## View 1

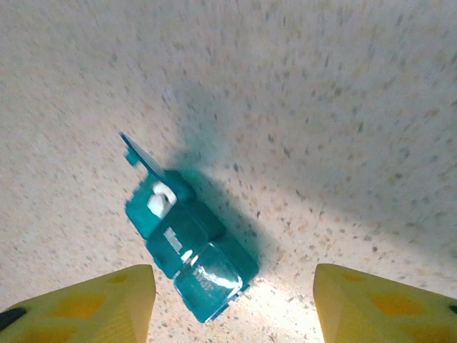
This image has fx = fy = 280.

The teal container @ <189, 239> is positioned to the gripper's left.
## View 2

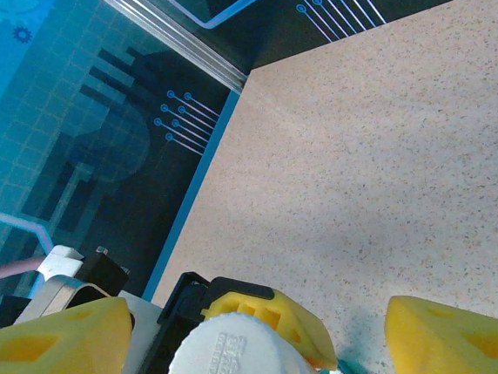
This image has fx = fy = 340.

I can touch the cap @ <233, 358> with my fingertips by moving 0.3 inches to the left, 0.9 inches down and 0.1 inches forward.
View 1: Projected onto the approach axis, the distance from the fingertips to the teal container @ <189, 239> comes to 2.0 inches.
